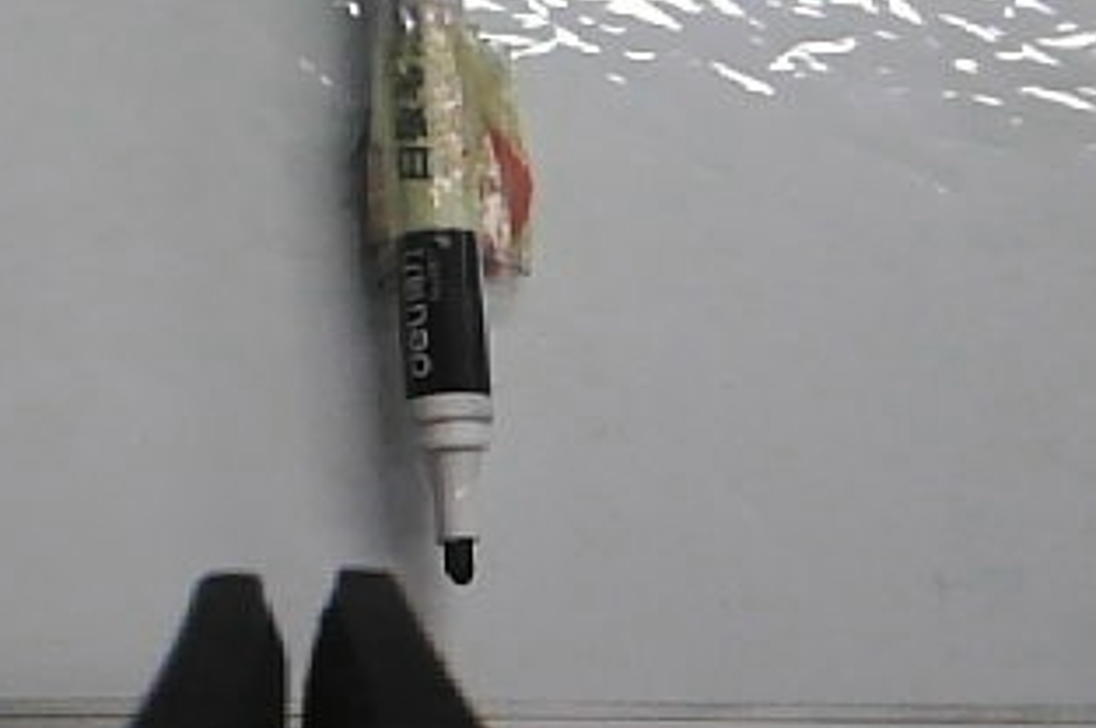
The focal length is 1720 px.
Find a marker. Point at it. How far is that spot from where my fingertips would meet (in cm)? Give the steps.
Where the fingertips would meet: pixel (290, 697), depth ~ 11.6 cm
Marker: pixel (421, 120), depth ~ 29.2 cm
Ahead = object depth - fingertip depth = 29.2 - 11.6 = 17.6 cm
Right of the fingertips ~ 2.2 cm
Down from the fingertips ~ -4.8 cm
Distance = sqrt(ahead**2 + right**2 + down**2) = sqrt(17.6**2 + 2.2**2 + (-4.8)**2) = 18.4 cm
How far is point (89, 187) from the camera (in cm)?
31.2
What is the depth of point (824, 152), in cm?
32.1
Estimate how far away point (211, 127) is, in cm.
31.7
